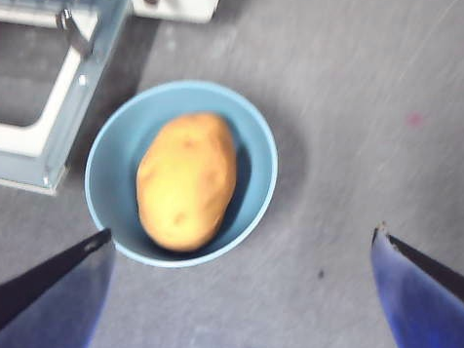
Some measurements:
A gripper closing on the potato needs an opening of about 6.4 cm.
